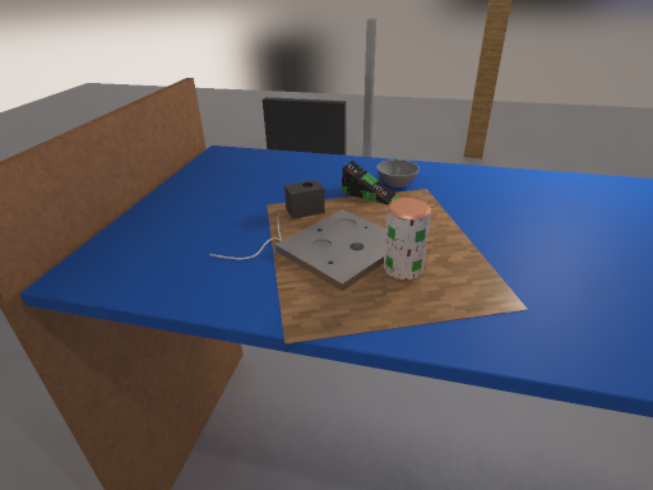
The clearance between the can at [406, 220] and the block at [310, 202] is 21.0 cm.
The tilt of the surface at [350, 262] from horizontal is 0 degrees.
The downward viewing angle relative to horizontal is 33 degrees.
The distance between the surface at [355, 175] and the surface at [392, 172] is 13.6 cm.
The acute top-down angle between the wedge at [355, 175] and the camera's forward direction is 58 degrees.
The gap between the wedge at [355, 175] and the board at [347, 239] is 8.9 cm.
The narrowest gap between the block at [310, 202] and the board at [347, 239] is 3.5 cm.
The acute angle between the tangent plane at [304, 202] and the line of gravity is 0 degrees.
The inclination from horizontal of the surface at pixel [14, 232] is 90 degrees.
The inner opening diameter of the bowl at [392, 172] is 9.2 cm.
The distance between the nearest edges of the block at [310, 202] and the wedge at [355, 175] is 7.1 cm.
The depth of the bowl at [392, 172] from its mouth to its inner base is 3.7 cm.
